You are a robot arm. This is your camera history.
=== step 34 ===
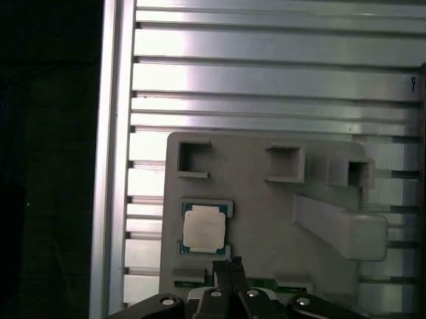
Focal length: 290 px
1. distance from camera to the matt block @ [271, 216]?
31.9 cm
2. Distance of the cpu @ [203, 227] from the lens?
30.4 cm
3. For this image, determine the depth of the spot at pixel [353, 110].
33.0 cm
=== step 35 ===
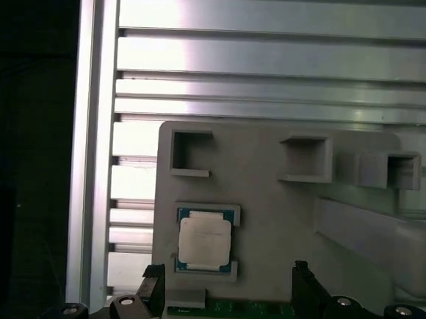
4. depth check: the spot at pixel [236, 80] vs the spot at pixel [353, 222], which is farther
the spot at pixel [236, 80]
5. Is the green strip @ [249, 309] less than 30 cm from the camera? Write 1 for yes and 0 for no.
1
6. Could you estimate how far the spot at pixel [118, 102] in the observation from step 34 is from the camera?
33.0 cm
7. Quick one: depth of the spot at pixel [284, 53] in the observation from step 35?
27.0 cm
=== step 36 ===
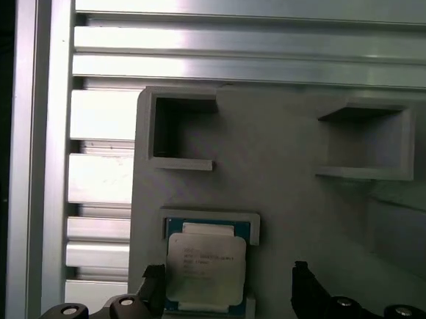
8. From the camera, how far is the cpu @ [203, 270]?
15.9 cm
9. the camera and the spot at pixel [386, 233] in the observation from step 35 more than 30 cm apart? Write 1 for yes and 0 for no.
0
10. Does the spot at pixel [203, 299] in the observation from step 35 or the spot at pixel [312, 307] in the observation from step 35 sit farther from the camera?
the spot at pixel [203, 299] in the observation from step 35
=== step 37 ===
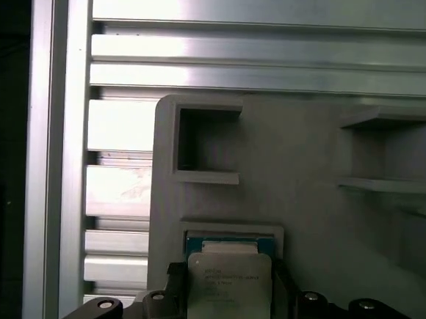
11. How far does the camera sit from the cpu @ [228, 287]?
14.6 cm
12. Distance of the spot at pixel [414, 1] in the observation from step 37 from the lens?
17.6 cm
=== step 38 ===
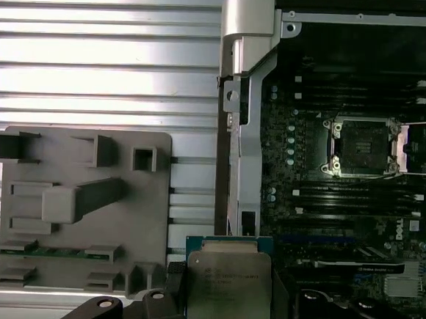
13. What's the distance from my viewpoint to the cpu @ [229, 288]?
14.7 cm
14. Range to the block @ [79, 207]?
24.4 cm
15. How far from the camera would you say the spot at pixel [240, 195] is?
21.1 cm
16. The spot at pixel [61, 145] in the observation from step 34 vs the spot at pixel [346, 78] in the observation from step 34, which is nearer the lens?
the spot at pixel [346, 78] in the observation from step 34
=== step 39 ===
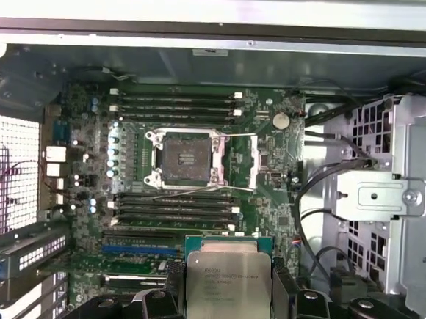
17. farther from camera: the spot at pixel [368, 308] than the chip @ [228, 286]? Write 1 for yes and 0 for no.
0
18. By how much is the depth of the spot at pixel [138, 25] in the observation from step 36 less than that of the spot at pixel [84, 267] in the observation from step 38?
19.1 cm
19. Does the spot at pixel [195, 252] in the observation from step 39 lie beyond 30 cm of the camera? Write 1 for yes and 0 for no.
0
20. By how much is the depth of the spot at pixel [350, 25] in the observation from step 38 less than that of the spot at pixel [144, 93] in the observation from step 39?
14.2 cm
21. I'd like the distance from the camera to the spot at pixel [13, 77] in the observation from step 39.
24.2 cm
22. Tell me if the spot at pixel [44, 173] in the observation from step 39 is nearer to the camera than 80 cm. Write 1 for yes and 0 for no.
1
